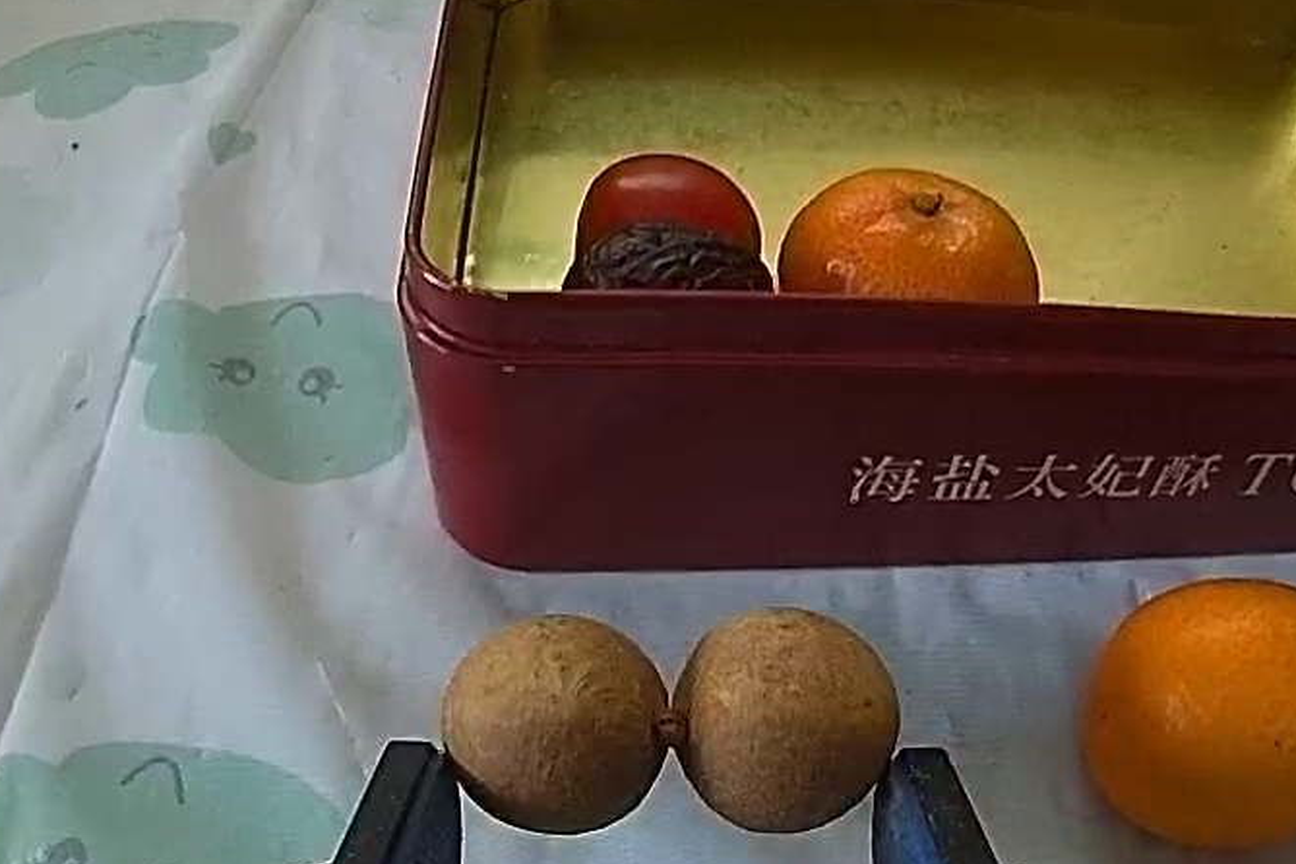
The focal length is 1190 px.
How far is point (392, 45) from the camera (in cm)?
27.2
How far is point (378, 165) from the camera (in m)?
0.240
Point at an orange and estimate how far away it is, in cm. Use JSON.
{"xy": [1231, 723], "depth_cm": 13.0}
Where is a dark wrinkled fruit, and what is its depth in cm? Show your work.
Pixel: (659, 250)
Edge pixels: (586, 255), (756, 257)
Size in pixels = √((756 − 586)² + (257 − 255)²) = 170 px
True size ≈ 2.5 cm
Depth = focal length × true size / size in pixels = 1190 × 2.5 / 170 = 17.5 cm
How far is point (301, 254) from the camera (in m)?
0.220
